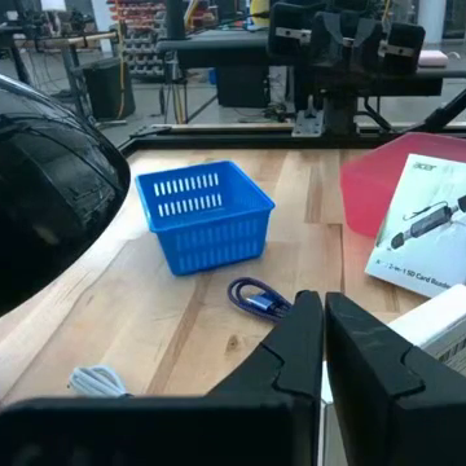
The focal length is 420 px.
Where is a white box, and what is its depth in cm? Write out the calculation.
Position in the image: (434, 228)
Edges: (411, 289), (460, 162)
Apparent span = sqrt((460 - 411)^2 + (289 - 162)^2) = 136 px
Physical span ≈ 11.2 cm
Distance from the camera = focal length * physical span / apparent span = 420 * 11.2 / 136 = 34.6 cm
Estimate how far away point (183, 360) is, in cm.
33.2
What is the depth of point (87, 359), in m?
0.34
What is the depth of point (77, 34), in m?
3.41
